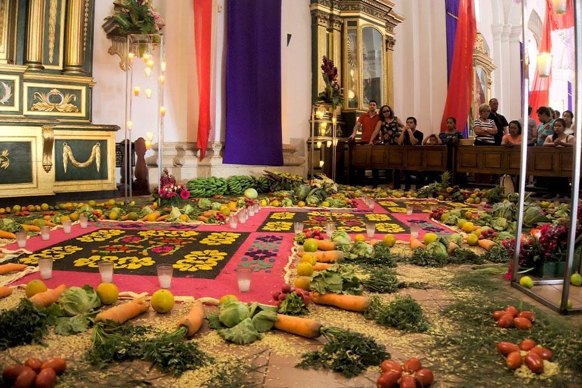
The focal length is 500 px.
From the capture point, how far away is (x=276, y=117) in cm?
966

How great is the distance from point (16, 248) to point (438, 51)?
1329 cm

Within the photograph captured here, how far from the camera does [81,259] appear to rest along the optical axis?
11.6 feet

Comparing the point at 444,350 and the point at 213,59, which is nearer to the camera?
the point at 444,350

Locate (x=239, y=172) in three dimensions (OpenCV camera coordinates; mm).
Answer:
(-976, -405, 9320)

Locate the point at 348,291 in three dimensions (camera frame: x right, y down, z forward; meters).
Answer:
(0.31, 0.53, 2.67)

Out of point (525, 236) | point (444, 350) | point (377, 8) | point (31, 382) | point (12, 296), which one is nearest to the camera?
point (31, 382)

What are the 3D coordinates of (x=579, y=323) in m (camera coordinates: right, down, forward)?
(1.36, 0.61, 2.34)

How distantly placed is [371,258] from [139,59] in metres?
6.32

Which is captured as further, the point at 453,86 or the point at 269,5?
the point at 453,86

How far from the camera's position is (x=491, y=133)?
8633mm

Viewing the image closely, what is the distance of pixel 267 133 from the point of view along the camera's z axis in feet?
31.3

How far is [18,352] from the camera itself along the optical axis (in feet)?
6.50

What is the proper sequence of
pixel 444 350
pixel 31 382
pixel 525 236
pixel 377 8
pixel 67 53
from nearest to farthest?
pixel 31 382 → pixel 444 350 → pixel 525 236 → pixel 67 53 → pixel 377 8

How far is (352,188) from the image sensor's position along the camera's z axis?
30.5 ft

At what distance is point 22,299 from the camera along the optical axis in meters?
2.25

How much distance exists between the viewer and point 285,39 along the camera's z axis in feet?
33.6

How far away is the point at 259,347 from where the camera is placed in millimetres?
2080

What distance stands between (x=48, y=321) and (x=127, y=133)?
20.9 feet

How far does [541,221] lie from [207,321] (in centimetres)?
385

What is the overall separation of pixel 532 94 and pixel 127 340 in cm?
1831

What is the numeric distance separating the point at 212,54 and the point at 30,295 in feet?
23.6

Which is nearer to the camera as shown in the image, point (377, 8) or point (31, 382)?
point (31, 382)
